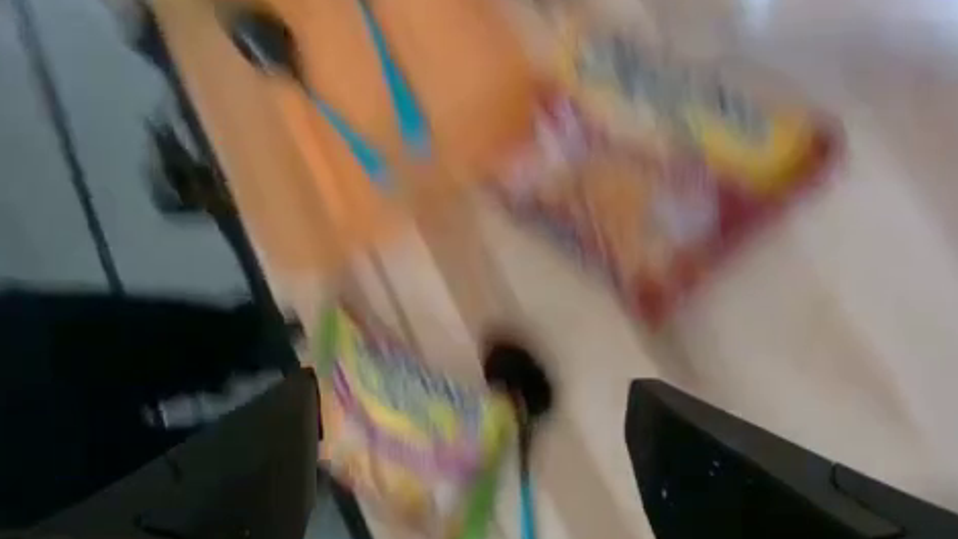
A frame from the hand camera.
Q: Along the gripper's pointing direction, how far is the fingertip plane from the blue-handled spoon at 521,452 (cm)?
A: 23.2
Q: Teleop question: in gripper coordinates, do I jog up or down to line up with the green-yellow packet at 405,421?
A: down
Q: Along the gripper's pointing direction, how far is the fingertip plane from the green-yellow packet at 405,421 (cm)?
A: 27.6
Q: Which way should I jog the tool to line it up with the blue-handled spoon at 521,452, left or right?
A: right
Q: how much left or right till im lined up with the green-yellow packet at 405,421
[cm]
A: 1.8 left
